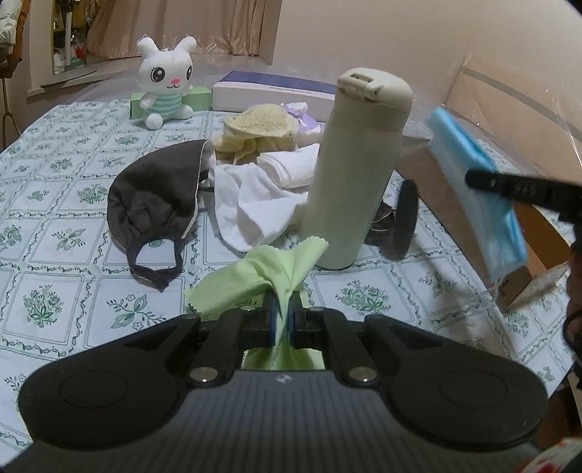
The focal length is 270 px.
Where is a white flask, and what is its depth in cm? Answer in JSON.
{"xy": [360, 146], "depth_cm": 18.6}
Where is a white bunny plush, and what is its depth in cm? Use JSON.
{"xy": [164, 72], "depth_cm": 39.7}
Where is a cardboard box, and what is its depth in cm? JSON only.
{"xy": [199, 97], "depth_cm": 53.6}
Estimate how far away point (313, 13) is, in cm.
104.0
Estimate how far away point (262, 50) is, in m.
1.491
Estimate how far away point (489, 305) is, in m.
0.239
